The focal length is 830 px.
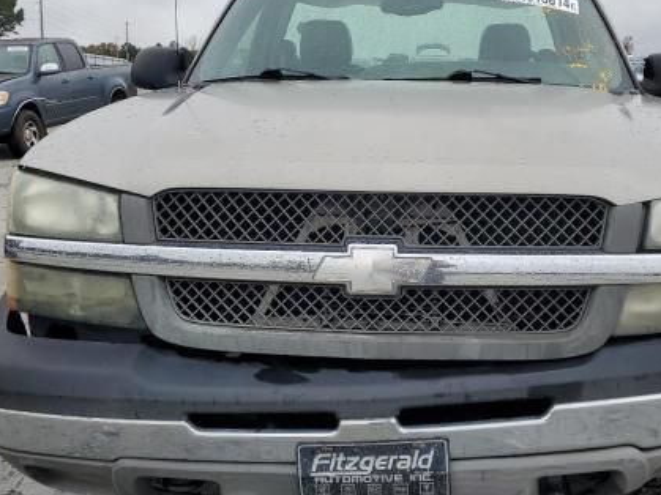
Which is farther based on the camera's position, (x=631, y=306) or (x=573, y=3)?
(x=573, y=3)

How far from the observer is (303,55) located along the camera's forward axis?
3031 mm

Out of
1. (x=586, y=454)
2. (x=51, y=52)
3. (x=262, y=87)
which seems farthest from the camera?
(x=51, y=52)

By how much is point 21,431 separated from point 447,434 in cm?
93

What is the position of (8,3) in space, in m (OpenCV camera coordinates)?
(-29.63, -22.55, 77.91)

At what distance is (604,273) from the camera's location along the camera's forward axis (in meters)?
1.72

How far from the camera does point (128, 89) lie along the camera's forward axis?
14.7 m

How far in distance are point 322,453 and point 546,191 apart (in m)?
0.72

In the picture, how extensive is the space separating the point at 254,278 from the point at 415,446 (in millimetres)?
489

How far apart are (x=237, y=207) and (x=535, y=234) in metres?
0.65

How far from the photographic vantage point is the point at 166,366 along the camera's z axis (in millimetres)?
1814

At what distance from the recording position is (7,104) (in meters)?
11.6

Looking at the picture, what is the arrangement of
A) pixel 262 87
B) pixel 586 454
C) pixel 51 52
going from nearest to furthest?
pixel 586 454
pixel 262 87
pixel 51 52

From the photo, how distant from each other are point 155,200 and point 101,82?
12.5 m

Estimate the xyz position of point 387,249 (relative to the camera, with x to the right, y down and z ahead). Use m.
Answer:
(0.12, 0.00, 1.73)

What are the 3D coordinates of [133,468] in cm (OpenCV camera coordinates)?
(-42, 47, 181)

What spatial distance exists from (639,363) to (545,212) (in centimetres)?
37

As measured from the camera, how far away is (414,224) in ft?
5.75

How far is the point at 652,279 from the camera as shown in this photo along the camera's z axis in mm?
1729

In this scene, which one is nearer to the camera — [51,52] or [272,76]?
[272,76]

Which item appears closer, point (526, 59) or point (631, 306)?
point (631, 306)

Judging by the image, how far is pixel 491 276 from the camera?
5.60 ft

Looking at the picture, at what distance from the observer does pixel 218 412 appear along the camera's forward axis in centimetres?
175
